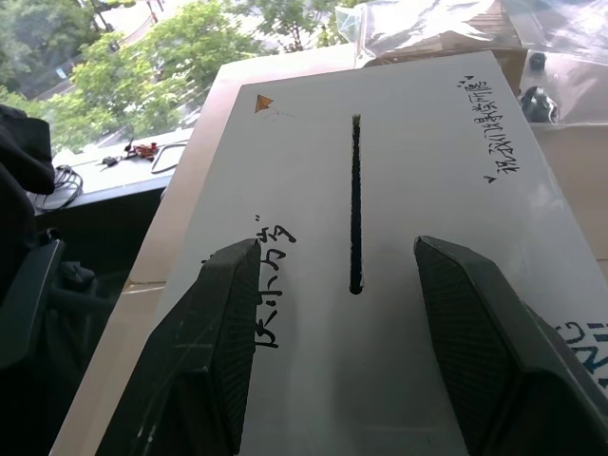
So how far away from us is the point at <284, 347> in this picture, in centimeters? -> 9 cm
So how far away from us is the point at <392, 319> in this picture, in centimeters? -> 9 cm
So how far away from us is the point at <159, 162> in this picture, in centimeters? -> 80 cm
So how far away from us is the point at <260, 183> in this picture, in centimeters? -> 14 cm
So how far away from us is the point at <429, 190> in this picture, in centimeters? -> 12 cm
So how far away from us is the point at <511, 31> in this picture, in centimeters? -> 28 cm
